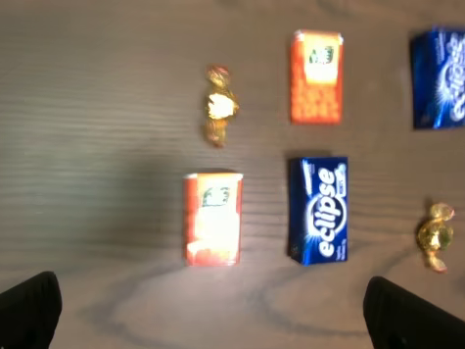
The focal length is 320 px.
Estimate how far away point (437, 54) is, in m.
0.250
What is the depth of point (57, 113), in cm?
21.2
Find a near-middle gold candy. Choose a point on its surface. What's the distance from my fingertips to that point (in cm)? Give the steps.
Where the fingertips would meet: pixel (206, 295), depth ≈ 9.6 cm
Near-middle gold candy: pixel (434, 233), depth ≈ 26.8 cm
Ahead = object depth - fingertip depth = 26.8 - 9.6 = 17.2 cm
Right of the fingertips ≈ 19.5 cm
Down from the fingertips ≈ 1.2 cm
Straight-line distance = √(ahead² + right² + down²) = √(17.2² + 19.5² + 1.2²) = 26.0 cm
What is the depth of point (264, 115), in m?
0.245
